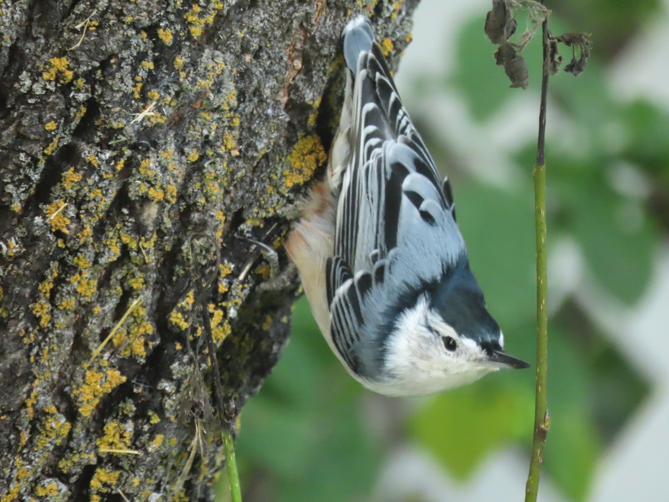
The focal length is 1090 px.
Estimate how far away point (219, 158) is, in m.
0.33
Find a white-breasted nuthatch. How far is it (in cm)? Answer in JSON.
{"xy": [390, 249], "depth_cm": 37.8}
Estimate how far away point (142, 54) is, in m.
0.31
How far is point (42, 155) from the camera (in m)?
0.30
